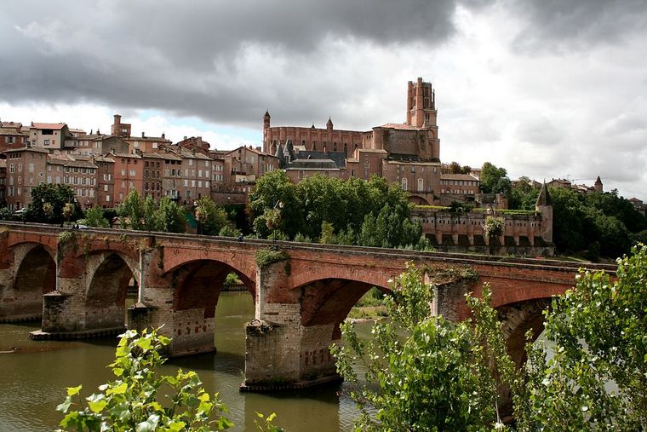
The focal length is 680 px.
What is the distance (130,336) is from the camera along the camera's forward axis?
845cm

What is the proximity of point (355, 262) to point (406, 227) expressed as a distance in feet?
163

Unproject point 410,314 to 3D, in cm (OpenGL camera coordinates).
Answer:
(179, -202, -1403)

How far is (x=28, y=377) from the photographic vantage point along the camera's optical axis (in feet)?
108

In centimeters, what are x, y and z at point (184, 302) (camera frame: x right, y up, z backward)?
(-769, -475, -3784)

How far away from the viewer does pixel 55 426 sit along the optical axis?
84.3 feet

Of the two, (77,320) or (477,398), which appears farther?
(77,320)

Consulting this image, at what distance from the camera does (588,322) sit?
38.1 feet

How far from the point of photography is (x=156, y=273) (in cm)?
3778

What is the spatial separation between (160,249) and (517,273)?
21.6m

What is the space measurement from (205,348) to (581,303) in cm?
2940

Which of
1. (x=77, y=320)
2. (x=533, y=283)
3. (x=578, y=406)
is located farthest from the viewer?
(x=77, y=320)

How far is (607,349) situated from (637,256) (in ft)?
5.52

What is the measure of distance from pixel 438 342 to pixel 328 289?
776 inches

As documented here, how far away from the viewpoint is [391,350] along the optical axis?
1346cm

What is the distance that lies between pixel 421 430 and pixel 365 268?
1686 cm

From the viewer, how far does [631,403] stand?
11.5 m

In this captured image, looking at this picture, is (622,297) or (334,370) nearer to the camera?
(622,297)

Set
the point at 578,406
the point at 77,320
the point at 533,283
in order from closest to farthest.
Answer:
1. the point at 578,406
2. the point at 533,283
3. the point at 77,320

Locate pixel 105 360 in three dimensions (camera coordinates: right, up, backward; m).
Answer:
(-11.75, -7.77, -37.00)

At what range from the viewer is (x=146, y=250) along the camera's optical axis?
124 ft

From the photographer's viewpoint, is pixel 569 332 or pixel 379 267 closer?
pixel 569 332

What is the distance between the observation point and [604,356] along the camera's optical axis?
11.6 meters
